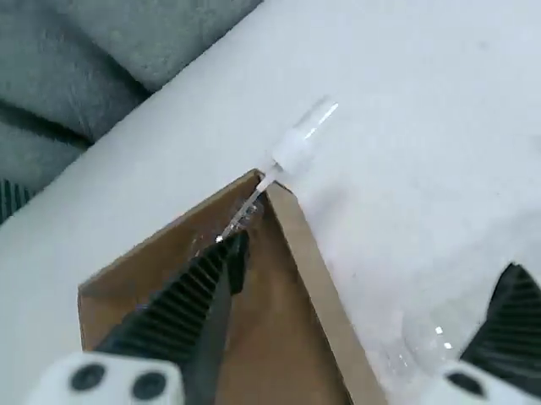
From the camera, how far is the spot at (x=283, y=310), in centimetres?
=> Around 24.4 centimetres.
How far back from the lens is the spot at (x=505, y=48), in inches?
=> Depth: 9.0 inches.
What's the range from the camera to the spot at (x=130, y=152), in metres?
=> It's about 0.369 metres away.
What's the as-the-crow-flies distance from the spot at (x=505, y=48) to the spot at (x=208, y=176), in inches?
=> Just about 8.8 inches.
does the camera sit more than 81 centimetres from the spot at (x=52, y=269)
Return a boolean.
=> false
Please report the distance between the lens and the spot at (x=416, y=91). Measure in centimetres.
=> I'd estimate 24.7 centimetres.
